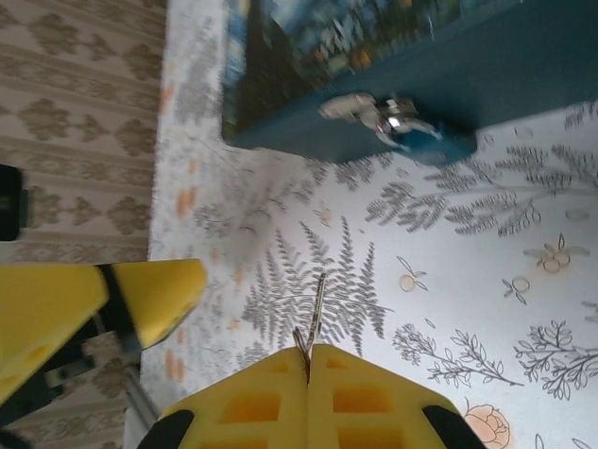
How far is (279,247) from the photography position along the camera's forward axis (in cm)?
27.3

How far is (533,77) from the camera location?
106mm

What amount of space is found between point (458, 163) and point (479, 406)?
0.100m

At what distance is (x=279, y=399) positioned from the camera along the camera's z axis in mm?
70

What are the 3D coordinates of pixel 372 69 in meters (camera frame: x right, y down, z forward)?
(0.021, -0.044, 0.103)

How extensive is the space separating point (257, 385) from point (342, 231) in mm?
153

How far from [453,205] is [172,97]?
0.501 metres

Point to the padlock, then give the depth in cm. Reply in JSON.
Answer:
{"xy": [404, 126], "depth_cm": 13.8}

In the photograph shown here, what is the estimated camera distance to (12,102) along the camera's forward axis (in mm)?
567

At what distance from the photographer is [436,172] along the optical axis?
16.8 cm

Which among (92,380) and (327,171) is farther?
(92,380)

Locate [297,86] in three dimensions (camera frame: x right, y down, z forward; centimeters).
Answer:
(-0.1, -5.0, 13.3)

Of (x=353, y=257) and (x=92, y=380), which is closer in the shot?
(x=353, y=257)

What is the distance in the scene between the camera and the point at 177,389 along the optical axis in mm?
431

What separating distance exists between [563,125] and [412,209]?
69 millimetres

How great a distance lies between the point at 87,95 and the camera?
0.623m

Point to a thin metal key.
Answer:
(316, 317)

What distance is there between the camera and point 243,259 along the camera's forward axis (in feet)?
1.048

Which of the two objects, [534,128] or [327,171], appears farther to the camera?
[327,171]
